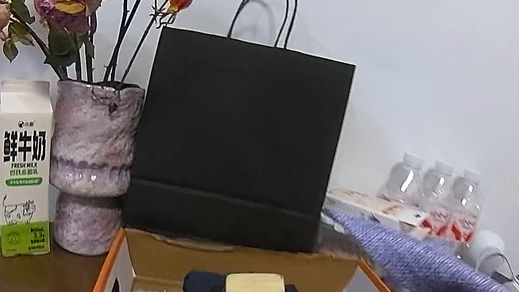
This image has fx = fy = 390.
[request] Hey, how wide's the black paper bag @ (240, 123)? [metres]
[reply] It's about 0.250 metres across.
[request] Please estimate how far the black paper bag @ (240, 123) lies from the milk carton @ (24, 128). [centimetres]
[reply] My estimate is 27.7 centimetres.
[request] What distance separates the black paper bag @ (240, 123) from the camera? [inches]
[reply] Close to 19.0 inches.
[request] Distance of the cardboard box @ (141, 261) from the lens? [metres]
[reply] About 0.486 metres.
